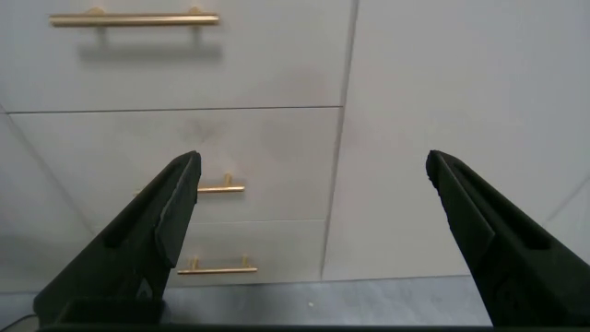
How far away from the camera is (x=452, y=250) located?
0.649m

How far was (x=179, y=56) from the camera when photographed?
1.015 ft

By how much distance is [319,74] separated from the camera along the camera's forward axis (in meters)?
0.332

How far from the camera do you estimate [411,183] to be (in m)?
0.474

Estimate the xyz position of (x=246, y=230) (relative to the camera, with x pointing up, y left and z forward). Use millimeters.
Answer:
(-113, 85, 537)

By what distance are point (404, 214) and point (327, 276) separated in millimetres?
252

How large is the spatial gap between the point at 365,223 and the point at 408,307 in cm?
33.7

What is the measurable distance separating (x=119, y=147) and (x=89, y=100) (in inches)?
2.77

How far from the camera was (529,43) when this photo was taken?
0.320 meters

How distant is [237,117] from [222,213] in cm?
19.9

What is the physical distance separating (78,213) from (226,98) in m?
0.346

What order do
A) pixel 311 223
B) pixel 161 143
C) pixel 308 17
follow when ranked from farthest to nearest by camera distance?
pixel 311 223
pixel 161 143
pixel 308 17

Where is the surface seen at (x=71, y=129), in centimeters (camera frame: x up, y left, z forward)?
(4.6, 27.5, 36.8)

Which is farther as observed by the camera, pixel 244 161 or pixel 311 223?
pixel 311 223

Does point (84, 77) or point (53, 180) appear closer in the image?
point (84, 77)

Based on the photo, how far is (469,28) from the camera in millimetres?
304

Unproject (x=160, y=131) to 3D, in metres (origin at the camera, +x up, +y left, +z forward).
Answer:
(0.044, 0.167, 0.376)

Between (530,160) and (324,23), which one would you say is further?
(530,160)

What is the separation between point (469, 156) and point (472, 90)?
0.390ft

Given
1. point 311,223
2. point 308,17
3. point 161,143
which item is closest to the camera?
point 308,17

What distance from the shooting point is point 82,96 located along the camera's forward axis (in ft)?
1.105

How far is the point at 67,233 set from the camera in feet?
1.743

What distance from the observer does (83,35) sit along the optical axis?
29.1 centimetres
